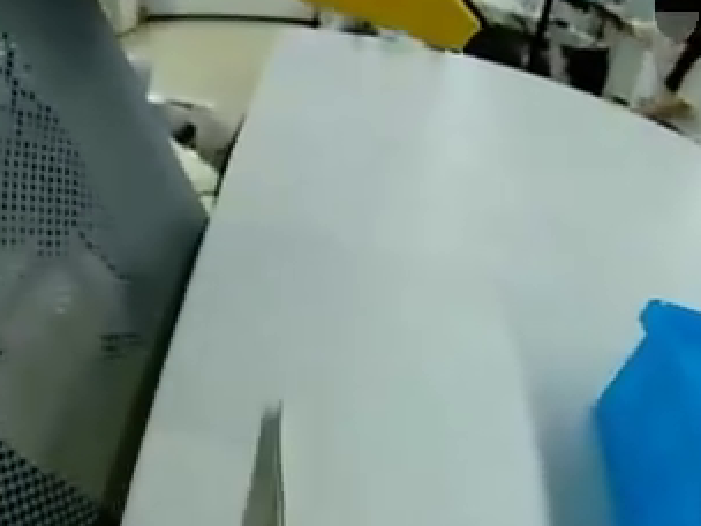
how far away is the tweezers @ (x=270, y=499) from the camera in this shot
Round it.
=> 5 inches
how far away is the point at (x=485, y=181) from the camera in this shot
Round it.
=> 13 inches
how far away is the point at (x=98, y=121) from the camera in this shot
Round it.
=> 7 inches
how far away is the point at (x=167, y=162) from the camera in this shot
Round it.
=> 8 inches
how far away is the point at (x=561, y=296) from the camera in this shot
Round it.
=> 9 inches
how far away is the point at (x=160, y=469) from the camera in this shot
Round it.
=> 5 inches
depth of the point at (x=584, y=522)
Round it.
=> 5 inches
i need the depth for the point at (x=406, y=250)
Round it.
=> 9 inches
